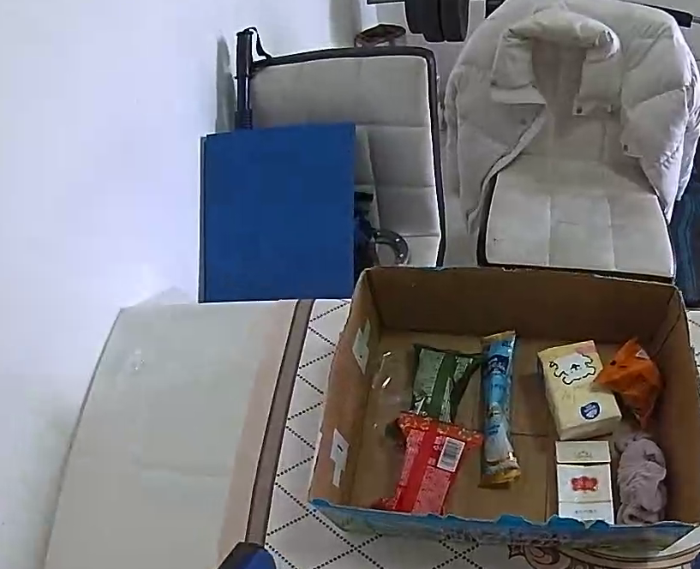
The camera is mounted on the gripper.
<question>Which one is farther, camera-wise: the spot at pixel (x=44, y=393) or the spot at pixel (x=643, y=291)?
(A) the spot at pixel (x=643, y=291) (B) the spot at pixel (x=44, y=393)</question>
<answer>(B)</answer>
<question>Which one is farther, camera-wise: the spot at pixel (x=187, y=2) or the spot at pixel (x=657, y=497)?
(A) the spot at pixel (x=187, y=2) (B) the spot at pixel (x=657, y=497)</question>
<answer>(A)</answer>
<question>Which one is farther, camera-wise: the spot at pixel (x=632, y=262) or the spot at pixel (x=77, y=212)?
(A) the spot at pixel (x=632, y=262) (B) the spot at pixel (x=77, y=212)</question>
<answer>(A)</answer>
